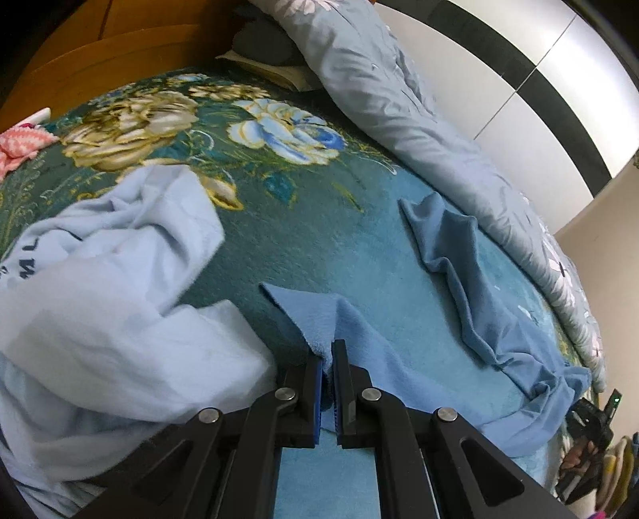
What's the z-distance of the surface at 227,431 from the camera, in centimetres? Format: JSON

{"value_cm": 6.1}

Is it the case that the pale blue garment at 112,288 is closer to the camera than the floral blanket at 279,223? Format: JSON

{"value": true}

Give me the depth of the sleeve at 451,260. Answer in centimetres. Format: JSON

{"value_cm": 26.1}

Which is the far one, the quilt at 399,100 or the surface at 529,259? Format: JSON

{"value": "surface at 529,259"}

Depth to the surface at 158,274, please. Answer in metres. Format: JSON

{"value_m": 0.091}

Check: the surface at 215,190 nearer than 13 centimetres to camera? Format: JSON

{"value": false}

